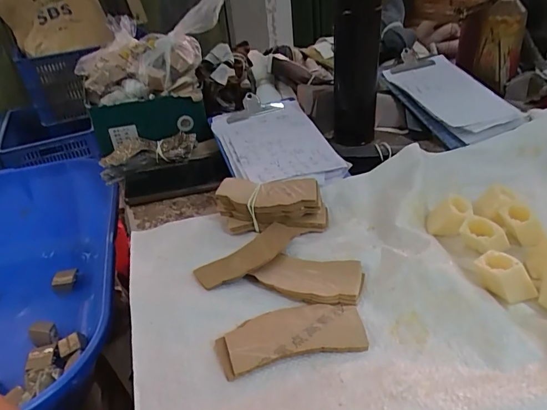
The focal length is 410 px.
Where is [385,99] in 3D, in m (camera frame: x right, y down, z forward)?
(0.191, -0.179, 0.693)

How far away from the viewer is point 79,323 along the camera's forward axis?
699mm

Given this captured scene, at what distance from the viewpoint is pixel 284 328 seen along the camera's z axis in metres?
0.342

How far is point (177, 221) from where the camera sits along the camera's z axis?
492 mm

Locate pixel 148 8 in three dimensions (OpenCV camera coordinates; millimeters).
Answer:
(-577, -911, 1891)

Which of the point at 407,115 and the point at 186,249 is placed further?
the point at 407,115

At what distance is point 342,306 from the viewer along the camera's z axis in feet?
1.175

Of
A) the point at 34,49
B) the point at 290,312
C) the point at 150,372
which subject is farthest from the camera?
the point at 34,49

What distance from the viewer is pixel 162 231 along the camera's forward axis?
47.8 cm

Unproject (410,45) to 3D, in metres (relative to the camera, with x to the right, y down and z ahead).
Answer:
(0.268, -0.314, 0.801)

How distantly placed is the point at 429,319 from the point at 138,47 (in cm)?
60.0

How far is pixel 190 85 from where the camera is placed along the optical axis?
2.071ft

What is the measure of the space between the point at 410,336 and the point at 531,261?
16.4cm

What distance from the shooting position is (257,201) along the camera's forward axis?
1.492ft

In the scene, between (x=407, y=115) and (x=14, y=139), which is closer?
(x=407, y=115)

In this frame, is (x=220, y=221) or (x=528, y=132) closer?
(x=220, y=221)

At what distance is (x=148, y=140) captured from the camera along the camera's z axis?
0.624 metres

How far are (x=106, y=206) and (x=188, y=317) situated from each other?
56.5 centimetres

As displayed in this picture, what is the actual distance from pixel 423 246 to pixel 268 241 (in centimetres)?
15.6

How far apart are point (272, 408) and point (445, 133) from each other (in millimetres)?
499

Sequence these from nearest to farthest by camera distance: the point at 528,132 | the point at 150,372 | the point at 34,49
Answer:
1. the point at 150,372
2. the point at 528,132
3. the point at 34,49

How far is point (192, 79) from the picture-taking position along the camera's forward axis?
0.649m

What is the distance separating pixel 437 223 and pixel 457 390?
21.1cm
